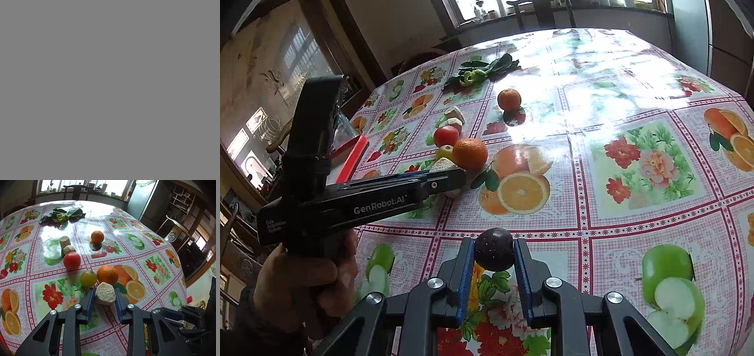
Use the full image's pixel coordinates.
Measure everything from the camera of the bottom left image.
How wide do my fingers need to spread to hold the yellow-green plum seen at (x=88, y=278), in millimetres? 28 millimetres
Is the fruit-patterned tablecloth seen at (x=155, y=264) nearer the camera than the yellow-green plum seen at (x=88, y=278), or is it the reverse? the yellow-green plum
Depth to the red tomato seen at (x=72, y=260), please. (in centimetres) 13.0 centimetres
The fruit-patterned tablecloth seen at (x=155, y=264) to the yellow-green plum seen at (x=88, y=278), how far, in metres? 0.207 metres
